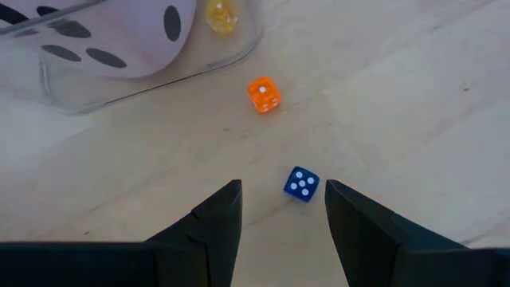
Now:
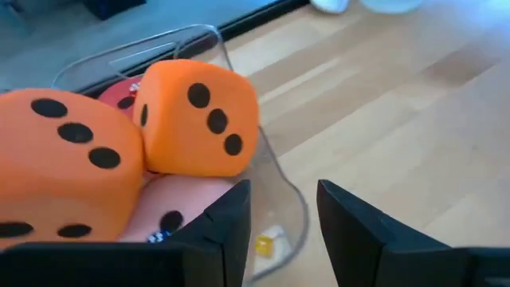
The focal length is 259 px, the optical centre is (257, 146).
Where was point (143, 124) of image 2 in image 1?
out of view
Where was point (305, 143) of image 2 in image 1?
out of view
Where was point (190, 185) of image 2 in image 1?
out of view
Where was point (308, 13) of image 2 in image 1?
out of view
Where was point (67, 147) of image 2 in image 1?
out of view
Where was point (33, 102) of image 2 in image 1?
out of view
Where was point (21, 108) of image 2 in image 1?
out of view
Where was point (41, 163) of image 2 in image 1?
out of view
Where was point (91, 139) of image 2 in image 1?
out of view
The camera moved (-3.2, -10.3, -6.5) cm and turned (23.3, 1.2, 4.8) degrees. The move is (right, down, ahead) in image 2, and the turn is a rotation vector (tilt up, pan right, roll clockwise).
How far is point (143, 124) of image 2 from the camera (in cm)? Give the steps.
Same point in image 1: out of view, so can't triangulate
Depth ≈ 19.5 cm
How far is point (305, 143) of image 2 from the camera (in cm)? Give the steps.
Same point in image 1: out of view, so can't triangulate
Depth ≈ 29.8 cm
